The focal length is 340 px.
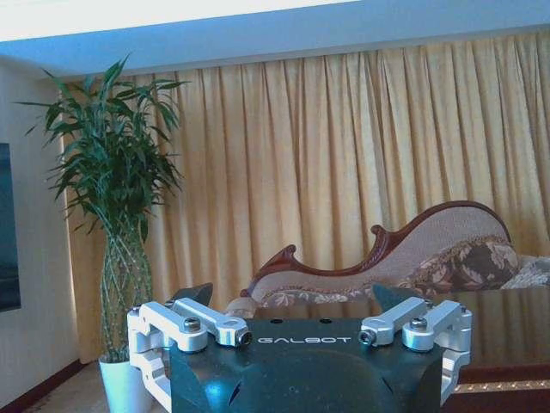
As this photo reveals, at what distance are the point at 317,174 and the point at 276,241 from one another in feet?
2.07

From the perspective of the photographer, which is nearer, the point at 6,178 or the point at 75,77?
the point at 6,178

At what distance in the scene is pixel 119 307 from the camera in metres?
2.06

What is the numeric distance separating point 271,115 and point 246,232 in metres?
0.97

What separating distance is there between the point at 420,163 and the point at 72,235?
2882 mm

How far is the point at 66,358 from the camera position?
8.559 feet

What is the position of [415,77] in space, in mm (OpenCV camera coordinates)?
(1125, -1084, 2730)

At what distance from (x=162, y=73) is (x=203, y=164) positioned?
830mm

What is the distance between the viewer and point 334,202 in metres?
2.71

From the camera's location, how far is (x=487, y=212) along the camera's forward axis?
2112 mm

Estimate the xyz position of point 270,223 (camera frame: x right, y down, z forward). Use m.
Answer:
(-0.050, 0.100, 2.730)

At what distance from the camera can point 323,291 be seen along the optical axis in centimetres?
196.7

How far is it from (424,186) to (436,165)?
19.2 centimetres

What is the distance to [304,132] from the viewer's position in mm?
2736

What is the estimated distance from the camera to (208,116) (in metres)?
2.76

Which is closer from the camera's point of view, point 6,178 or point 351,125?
point 6,178

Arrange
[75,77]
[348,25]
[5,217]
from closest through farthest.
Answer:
1. [5,217]
2. [348,25]
3. [75,77]

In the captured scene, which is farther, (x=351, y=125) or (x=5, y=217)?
(x=351, y=125)

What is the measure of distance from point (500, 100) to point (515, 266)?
5.118 ft

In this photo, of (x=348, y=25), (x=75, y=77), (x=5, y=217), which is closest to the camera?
(x=5, y=217)

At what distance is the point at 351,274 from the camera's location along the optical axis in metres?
2.12

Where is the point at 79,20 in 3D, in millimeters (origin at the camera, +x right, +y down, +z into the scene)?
(-1166, -1127, 1988)

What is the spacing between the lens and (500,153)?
8.759 ft
